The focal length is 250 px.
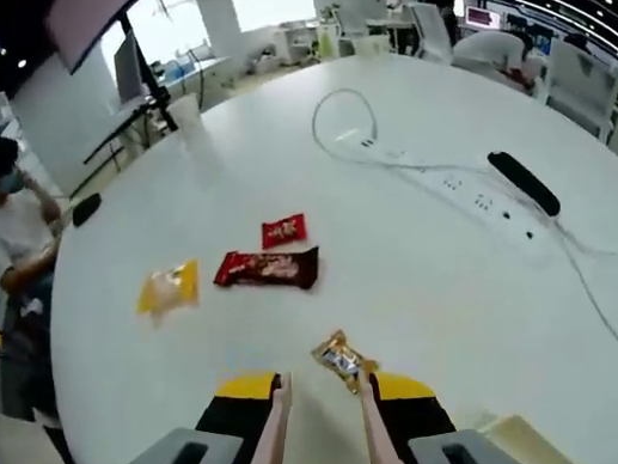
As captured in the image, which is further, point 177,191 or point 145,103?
point 145,103

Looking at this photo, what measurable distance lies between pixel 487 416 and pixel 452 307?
0.297 ft

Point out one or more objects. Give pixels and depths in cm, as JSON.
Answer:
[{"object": "white power strip", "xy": [464, 195], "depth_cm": 23.4}, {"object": "small gold-and-brown wrapped candy", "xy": [342, 359], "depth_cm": 16.0}, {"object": "small bright red square packet", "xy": [285, 232], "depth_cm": 23.2}, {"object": "translucent yellow snack bag", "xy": [169, 287], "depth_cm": 21.5}, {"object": "round white table", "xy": [441, 284], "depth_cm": 18.0}, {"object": "black remote-shaped bar", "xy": [522, 183], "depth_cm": 21.4}]

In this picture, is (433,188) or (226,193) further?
(226,193)

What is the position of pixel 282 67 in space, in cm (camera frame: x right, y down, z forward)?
(-51.6, -298.3, 387.4)

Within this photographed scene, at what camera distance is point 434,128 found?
33.0 centimetres

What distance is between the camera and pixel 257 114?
476mm

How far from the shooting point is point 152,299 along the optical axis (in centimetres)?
20.5

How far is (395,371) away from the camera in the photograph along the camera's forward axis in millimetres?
147

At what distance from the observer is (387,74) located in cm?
53.7

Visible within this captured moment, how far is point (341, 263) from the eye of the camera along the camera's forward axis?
8.34 inches

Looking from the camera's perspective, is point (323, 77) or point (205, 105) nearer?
point (323, 77)

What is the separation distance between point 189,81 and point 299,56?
2871 millimetres

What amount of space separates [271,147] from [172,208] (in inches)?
6.69

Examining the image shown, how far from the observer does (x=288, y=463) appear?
0.384 feet

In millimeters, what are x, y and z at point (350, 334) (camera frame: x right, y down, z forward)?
(30, 74, 171)

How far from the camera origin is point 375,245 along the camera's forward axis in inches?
8.52

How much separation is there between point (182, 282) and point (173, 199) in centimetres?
17.4
